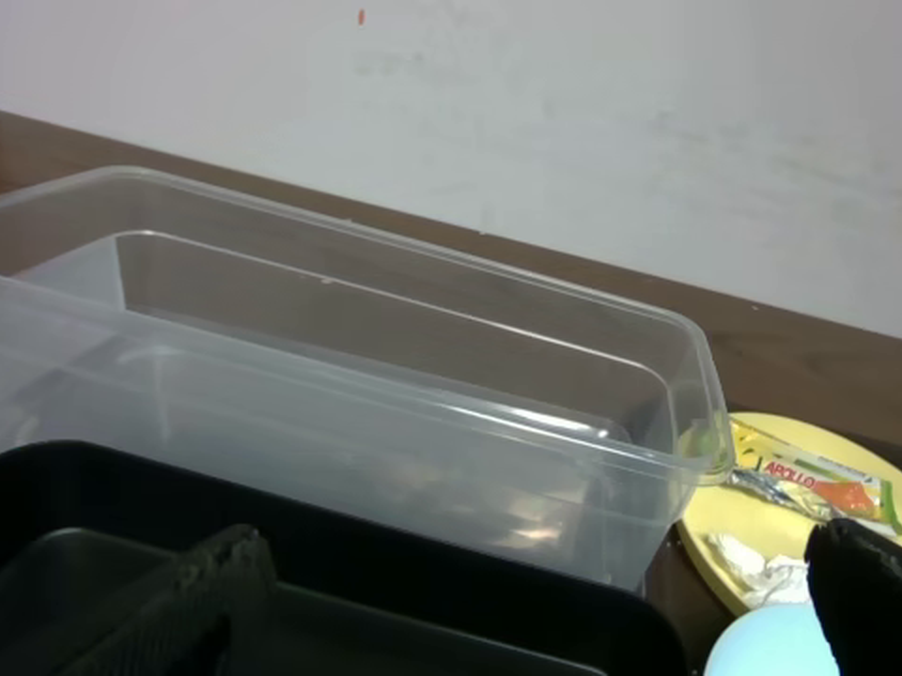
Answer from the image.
fingertips to the plate at (x=726, y=509) along approach axis ... 20.1 cm
the plate at (x=726, y=509) left/right from fingers ... right: 11.0 cm
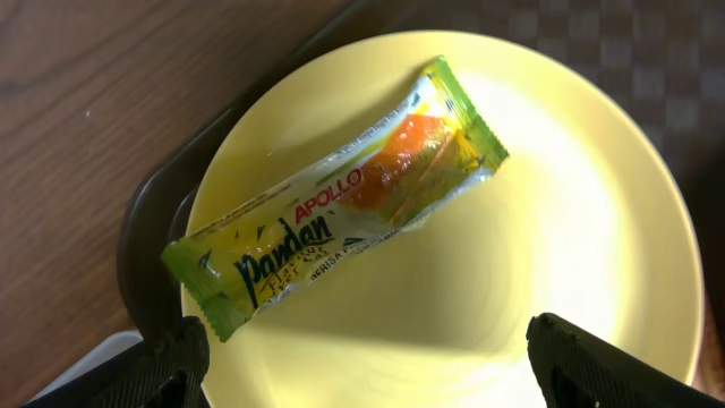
fingertips to the plate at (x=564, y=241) along approach axis ... 5.4 cm
the plate left/right from fingers ... right: 8.0 cm
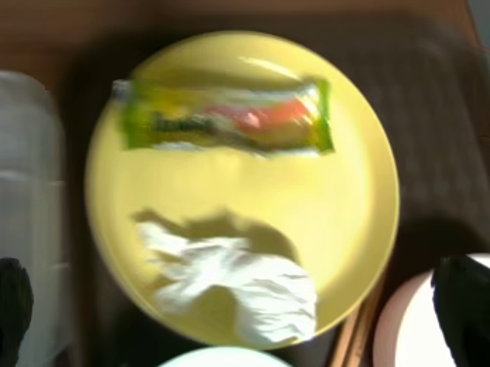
fingertips to the plate at (x=308, y=205) along approach axis ... 16.8 cm
the plate at (x=308, y=205) left/right from fingers ... right: 5.1 cm
